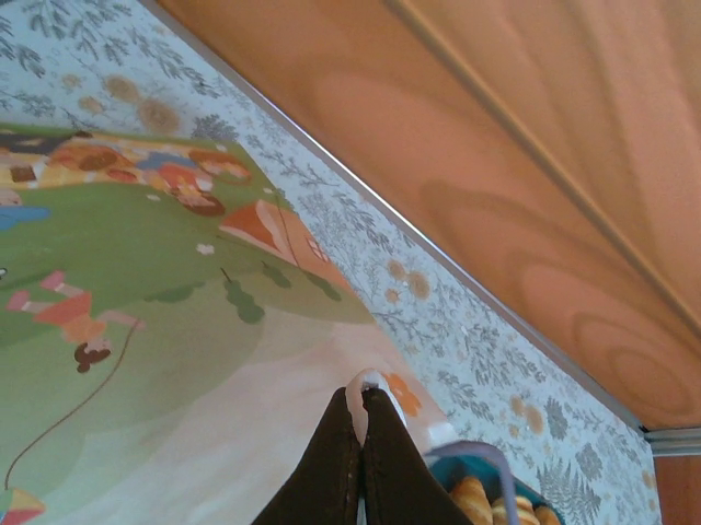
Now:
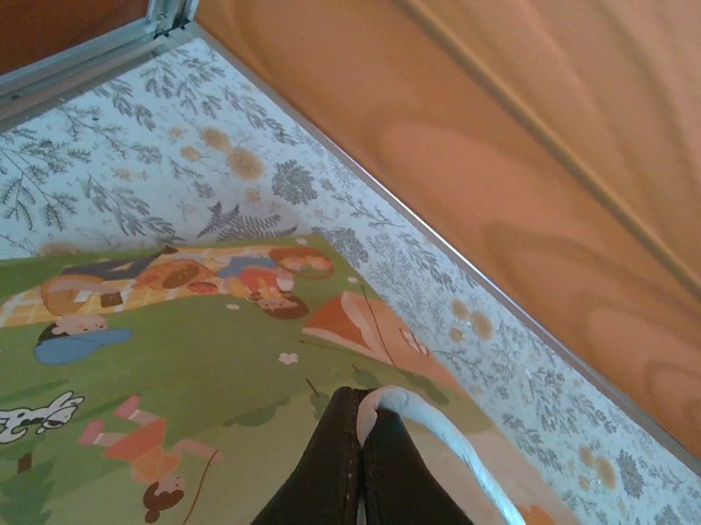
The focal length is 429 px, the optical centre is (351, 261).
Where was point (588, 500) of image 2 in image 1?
[517, 446]
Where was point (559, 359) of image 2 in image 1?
[494, 315]
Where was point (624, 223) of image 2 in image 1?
[556, 181]
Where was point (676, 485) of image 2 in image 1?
[596, 424]
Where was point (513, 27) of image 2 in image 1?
out of view
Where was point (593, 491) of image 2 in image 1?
[521, 437]
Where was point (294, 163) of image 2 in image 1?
[215, 117]
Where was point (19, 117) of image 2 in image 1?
out of view
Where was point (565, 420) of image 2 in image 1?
[498, 373]
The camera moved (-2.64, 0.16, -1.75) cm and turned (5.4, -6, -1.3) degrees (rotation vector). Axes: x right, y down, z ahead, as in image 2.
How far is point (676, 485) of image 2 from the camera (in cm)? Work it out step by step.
Same point in image 1: (596, 424)
Lens distortion: small
With the camera's turn undone = (596, 424) rotated by (-5.4, 6, 1.3) degrees = (668, 493)
Shift in x = 668 - 676 = -8 px, too small to triangulate
Depth by eye ≈ 63.9 cm
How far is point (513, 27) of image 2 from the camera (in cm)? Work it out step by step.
Same point in image 1: out of view, so can't triangulate
Depth by eye ≈ 42.4 cm
